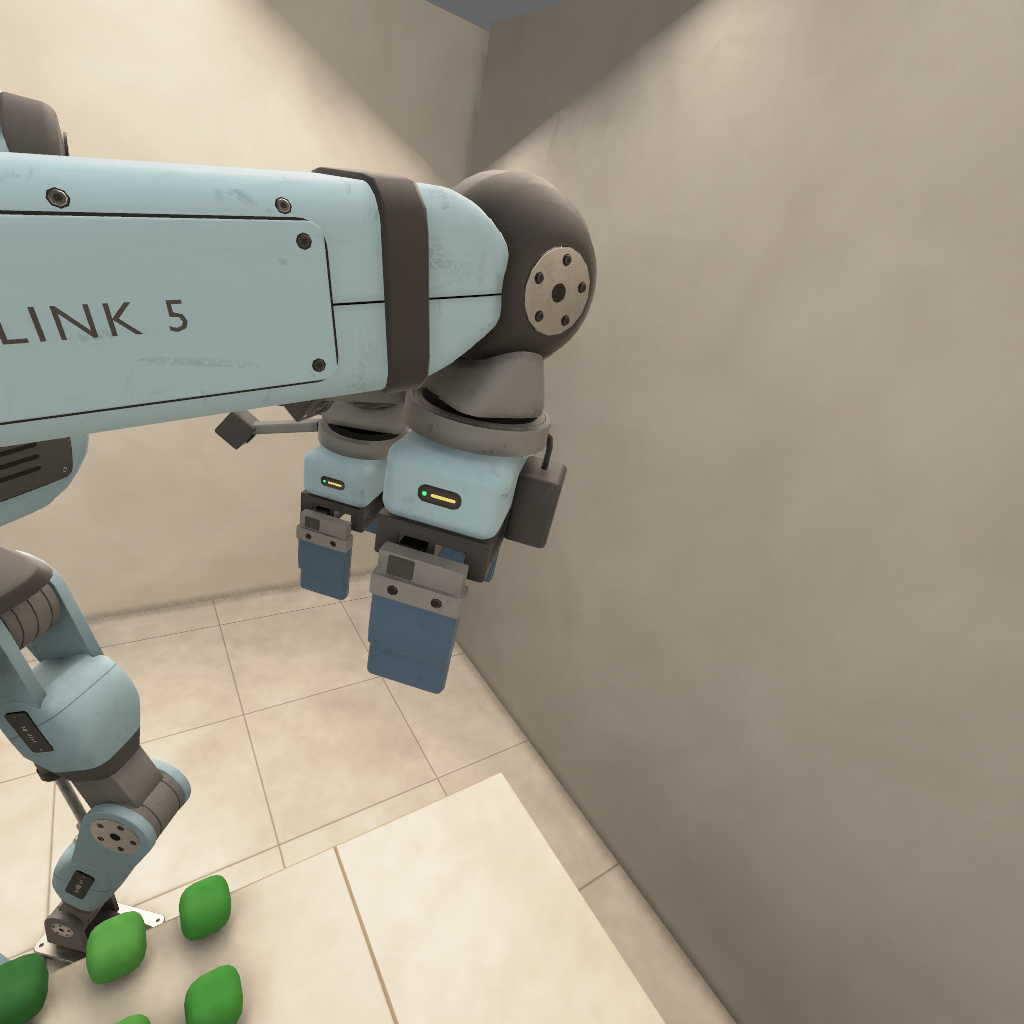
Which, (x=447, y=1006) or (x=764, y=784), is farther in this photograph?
(x=764, y=784)

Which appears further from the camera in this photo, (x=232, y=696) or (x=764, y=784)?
(x=232, y=696)

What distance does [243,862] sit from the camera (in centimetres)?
146.0

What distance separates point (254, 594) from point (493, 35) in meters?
2.329

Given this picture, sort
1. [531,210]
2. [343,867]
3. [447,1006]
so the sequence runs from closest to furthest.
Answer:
1. [531,210]
2. [447,1006]
3. [343,867]

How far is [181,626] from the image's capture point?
7.090 feet

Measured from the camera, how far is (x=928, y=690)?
96.4cm

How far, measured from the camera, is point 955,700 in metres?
0.933

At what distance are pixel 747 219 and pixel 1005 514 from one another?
0.750m

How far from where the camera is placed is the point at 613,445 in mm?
1530

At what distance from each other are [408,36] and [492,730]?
7.896 feet

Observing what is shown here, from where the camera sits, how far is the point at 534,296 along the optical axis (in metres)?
0.202

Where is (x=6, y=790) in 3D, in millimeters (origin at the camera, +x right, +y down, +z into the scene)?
(-1402, 772, 1495)

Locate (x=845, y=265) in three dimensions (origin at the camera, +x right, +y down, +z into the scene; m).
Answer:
(0.624, -0.461, 1.009)

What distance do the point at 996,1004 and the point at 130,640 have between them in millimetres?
2564

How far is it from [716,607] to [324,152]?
6.149 ft

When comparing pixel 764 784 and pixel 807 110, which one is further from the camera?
pixel 764 784

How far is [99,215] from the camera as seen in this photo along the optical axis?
12.5 cm

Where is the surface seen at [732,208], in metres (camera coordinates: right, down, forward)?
(0.482, -0.663, 1.178)

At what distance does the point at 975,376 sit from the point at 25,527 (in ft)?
8.540

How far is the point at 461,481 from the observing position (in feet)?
0.726

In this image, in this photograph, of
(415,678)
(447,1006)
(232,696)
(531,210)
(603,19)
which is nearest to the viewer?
(531,210)

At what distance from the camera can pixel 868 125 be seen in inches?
37.73
